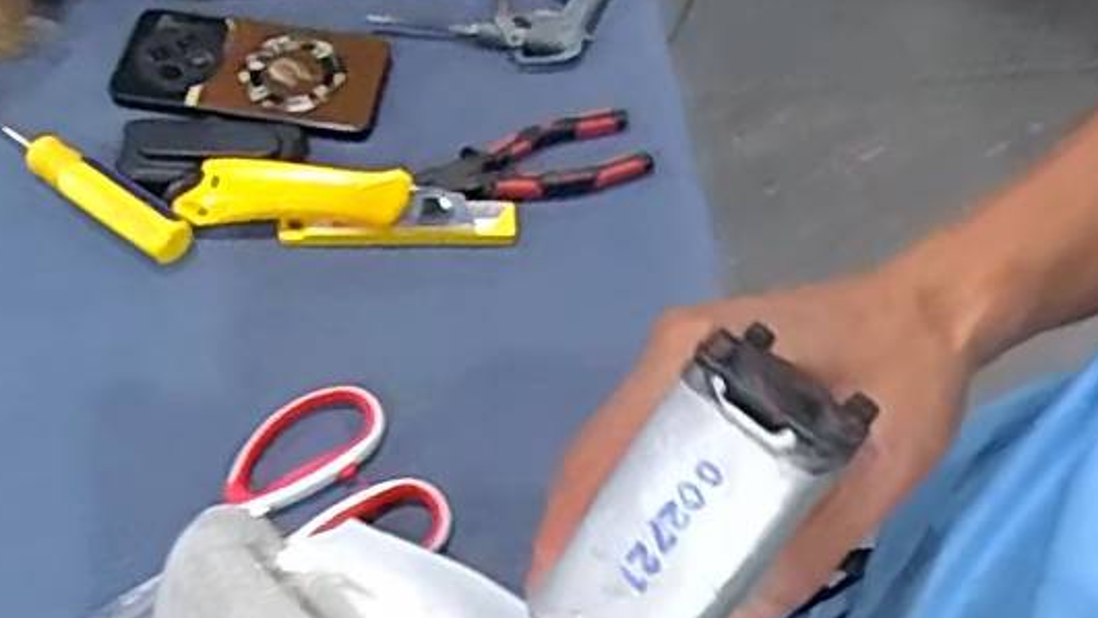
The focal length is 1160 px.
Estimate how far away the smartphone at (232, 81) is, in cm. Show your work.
Edge pixels: (122, 51), (385, 89)
Actual size parallel to the image plane: about 16.6 cm
Apparent size = sqrt((385 - 122)^2 + (89 - 51)^2) = 266 px
Distance from the camera = focal length * actual size / apparent size = 1160 * 16.6 / 266 = 72.4 cm
